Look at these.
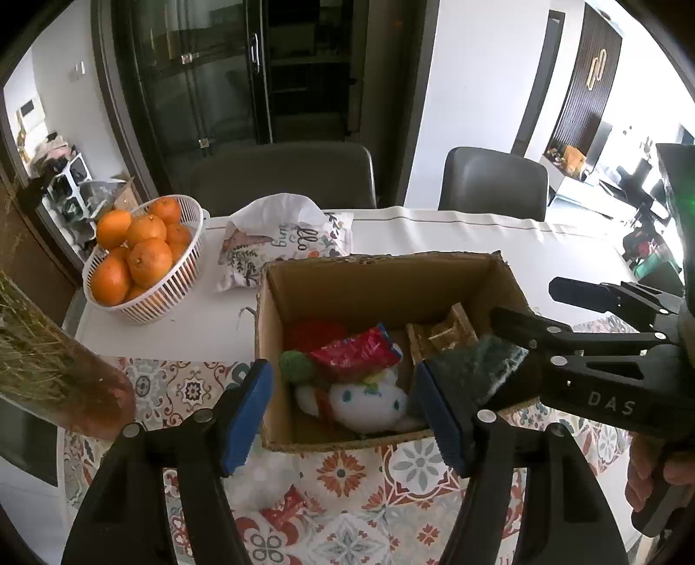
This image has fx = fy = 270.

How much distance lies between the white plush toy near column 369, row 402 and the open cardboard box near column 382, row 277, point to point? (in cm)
11.8
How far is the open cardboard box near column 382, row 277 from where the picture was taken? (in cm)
24.5
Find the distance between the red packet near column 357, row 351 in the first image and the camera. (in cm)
22.4
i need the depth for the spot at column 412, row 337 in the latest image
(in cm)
32.1
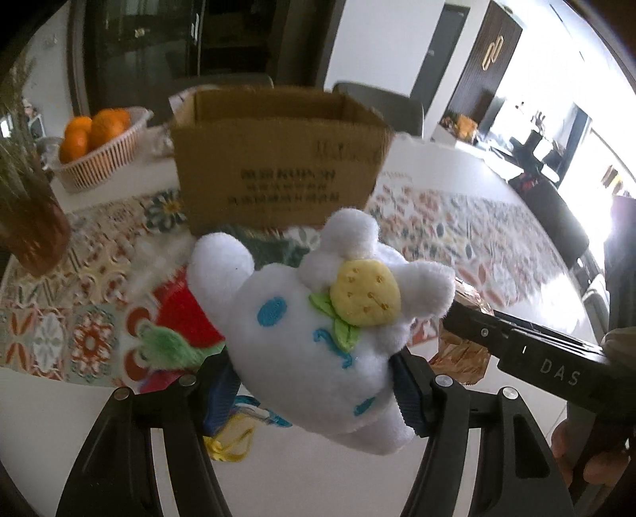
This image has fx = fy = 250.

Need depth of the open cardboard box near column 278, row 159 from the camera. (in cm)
22.2
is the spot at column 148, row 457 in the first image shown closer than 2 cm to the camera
no
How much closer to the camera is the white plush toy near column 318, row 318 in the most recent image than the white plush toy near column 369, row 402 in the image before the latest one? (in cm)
15.7
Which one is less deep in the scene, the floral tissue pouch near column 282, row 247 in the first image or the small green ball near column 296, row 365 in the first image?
small green ball
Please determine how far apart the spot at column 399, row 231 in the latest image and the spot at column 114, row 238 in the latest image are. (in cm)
42.8
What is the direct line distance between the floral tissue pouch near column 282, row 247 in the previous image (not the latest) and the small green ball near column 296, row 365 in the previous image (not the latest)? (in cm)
17.7
